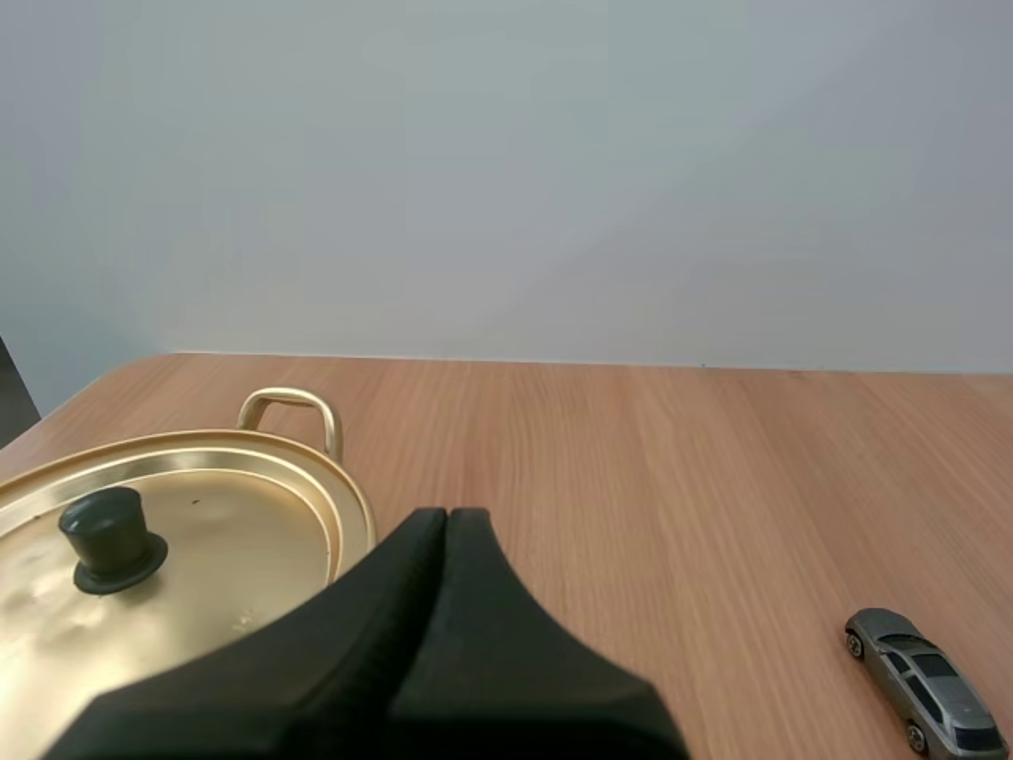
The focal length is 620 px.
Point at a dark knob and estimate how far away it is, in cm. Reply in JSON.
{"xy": [111, 537], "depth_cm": 19.6}
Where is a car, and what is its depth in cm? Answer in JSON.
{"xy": [925, 702], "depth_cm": 22.6}
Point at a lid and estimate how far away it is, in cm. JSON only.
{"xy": [174, 548], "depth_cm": 22.3}
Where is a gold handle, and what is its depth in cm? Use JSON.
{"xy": [292, 421], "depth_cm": 42.2}
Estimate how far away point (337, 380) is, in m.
0.474
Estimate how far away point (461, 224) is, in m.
0.455
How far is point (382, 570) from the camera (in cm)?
9.0
